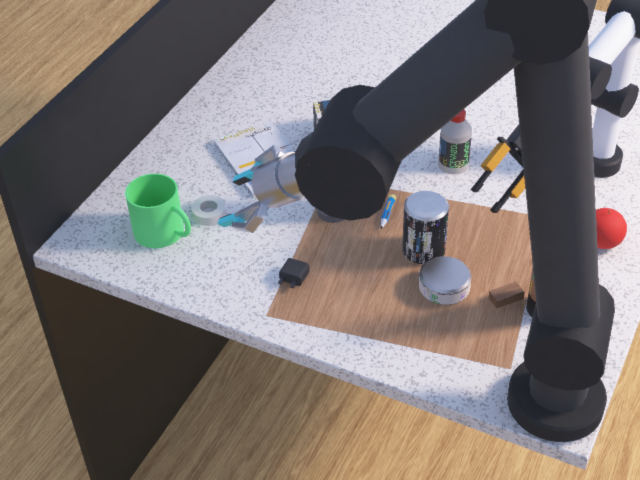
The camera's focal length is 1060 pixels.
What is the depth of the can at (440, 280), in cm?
172.5
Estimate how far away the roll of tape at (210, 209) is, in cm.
192.7
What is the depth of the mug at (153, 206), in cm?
184.8
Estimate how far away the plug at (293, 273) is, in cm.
186.6
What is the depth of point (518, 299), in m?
1.742
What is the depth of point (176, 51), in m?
2.092
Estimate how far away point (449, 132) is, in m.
1.919
